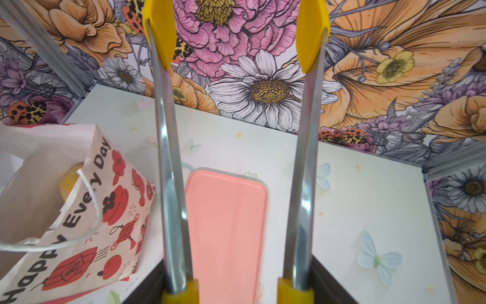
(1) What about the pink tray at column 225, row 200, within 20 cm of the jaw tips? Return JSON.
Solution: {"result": false}
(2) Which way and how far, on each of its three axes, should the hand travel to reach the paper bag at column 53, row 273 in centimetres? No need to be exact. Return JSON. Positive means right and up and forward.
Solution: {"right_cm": -21, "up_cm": -11, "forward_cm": 5}
